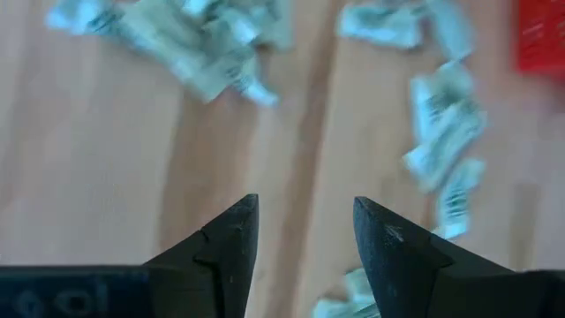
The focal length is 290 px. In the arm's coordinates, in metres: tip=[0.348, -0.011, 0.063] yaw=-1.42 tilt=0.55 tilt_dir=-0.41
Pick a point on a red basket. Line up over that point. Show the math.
Red basket: at (550, 48)
Spot straight below the gripper: (268, 205)
Gap right in the image ≈ 0.207 m
Gap up in the image ≈ 0.113 m
Image right, in the arm's axes = (cos(yaw), sin(yaw)) = (cos(-1.42), sin(-1.42)) = (0.150, -0.989)
Image up, in the arm's axes = (-sin(yaw), cos(yaw)) = (0.989, 0.150)
Move = gap right * image right + gap up * image up = 0.207 * (0.150, -0.989) + 0.113 * (0.989, 0.150) = (0.143, -0.188) m
Goal = tip + move = (0.348, -0.011) + (0.143, -0.188) = (0.491, -0.199) m
Length of the move = sqrt(0.143^2 + (-0.188)^2) = 0.236 m
Lined up before the move (within 0.02 m)? 0.236 >= 0.02, so no
